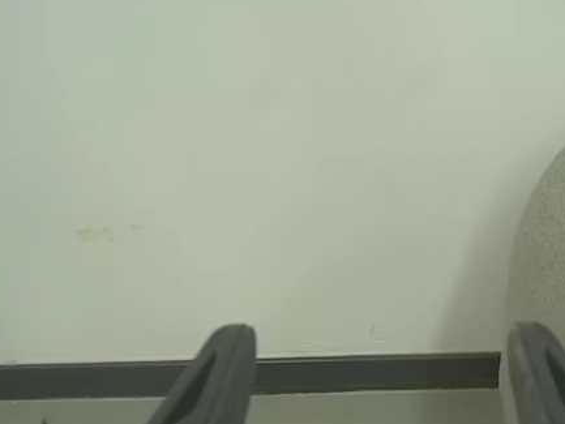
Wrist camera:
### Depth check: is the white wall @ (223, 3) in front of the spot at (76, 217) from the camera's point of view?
yep

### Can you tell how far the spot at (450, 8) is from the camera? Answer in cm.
The camera is 44 centimetres from the spot at (450, 8).

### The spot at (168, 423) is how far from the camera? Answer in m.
I'd estimate 0.09 metres.

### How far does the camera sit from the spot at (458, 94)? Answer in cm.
47 centimetres or so.

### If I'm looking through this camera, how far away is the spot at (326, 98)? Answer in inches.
About 19 inches from the camera.

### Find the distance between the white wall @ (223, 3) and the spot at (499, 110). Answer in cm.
roughly 20 centimetres

